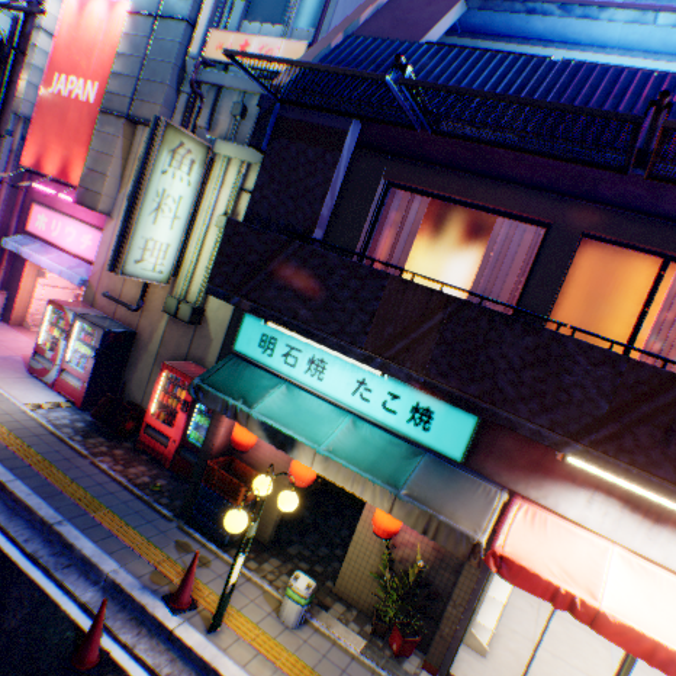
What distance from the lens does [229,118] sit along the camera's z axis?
442 inches

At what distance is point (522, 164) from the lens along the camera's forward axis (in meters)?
5.80

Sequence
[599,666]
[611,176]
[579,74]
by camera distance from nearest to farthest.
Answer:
[611,176], [579,74], [599,666]

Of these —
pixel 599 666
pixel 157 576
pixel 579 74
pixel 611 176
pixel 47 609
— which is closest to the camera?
pixel 611 176

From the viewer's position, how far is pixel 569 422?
4.88 metres

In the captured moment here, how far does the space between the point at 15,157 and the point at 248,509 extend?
13.1 m

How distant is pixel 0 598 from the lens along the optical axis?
20.5ft

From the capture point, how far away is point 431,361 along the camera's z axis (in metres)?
5.64

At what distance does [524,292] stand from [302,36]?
7918 millimetres

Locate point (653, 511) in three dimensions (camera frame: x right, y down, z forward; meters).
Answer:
(3.85, 2.11, 5.34)

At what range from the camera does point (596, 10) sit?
685 centimetres

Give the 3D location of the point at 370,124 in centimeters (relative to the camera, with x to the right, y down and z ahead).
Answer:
(48, -299, 654)

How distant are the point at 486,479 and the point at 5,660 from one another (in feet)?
20.1

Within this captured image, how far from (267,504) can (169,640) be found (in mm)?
2811

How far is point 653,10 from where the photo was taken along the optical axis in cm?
647

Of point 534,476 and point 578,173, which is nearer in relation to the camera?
point 578,173

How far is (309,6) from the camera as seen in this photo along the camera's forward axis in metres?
10.4

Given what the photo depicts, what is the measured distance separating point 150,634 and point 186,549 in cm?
165

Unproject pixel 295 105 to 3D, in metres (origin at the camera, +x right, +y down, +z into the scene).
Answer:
(-0.59, -3.36, 6.83)

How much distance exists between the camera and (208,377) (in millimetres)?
7957

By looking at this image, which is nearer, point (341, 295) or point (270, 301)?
point (341, 295)

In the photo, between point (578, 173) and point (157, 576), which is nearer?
point (578, 173)

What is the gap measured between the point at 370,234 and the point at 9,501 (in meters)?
7.43
